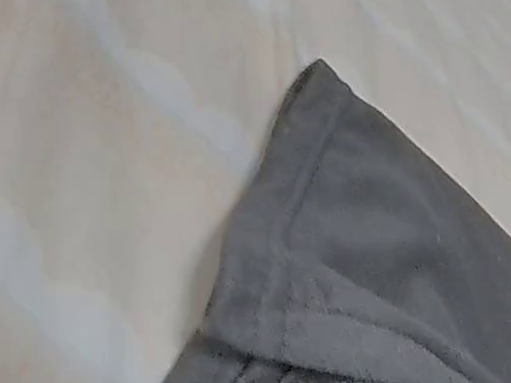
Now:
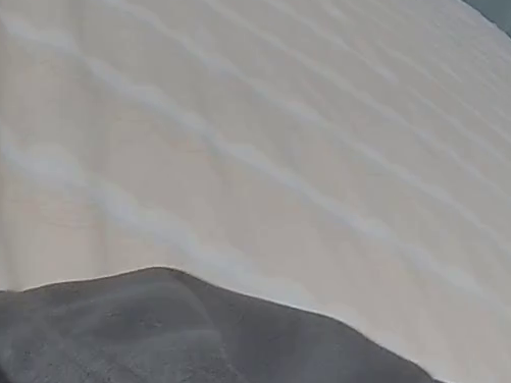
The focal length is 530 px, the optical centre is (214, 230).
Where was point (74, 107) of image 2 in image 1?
[350, 31]
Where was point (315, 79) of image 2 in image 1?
out of view
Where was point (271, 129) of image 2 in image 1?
[496, 103]
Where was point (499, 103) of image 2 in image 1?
out of view
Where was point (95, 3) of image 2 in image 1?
out of view
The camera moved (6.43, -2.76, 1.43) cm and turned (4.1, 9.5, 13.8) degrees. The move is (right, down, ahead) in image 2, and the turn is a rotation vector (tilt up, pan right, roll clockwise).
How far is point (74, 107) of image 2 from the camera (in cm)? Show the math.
In image 1: (350, 31)
Lens distortion: too large to triangulate
Estimated depth ~ 22.9 cm
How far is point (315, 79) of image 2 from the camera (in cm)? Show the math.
In image 1: out of view, so can't triangulate
Estimated depth ~ 37.3 cm
